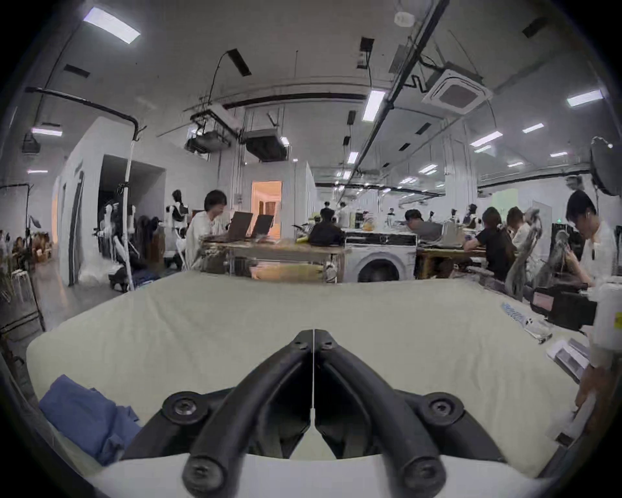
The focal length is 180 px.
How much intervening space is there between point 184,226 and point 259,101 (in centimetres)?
319.2

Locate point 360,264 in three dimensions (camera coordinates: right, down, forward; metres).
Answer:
(0.366, 0.107, 1.347)

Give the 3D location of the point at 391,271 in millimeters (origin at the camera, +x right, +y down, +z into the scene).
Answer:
(640, 172, 1390)

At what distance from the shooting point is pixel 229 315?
22.21 inches

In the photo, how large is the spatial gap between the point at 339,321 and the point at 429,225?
1537mm

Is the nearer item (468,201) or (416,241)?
(416,241)

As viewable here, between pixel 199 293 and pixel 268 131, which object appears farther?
pixel 268 131

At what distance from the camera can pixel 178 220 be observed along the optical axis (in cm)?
294.4

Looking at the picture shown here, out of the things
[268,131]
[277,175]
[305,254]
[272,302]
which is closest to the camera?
[272,302]

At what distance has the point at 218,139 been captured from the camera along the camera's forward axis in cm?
430.7

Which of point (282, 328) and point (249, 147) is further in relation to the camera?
point (249, 147)

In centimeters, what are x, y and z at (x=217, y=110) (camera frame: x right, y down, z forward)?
(-201.7, -301.0, 289.1)

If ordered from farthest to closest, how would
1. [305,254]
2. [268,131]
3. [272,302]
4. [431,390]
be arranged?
[268,131], [305,254], [272,302], [431,390]

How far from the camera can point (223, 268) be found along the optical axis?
148.6 centimetres

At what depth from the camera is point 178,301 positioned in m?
0.606

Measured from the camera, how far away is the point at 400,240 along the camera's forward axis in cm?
130.4

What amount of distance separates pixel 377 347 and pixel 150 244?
4921 mm

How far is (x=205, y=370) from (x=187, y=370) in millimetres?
45

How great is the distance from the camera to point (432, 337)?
0.441 metres

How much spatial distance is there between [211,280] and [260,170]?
5.790 m

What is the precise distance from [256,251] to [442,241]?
5.108 ft

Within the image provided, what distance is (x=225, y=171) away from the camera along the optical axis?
5284 mm

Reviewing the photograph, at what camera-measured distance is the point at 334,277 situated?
140.3cm
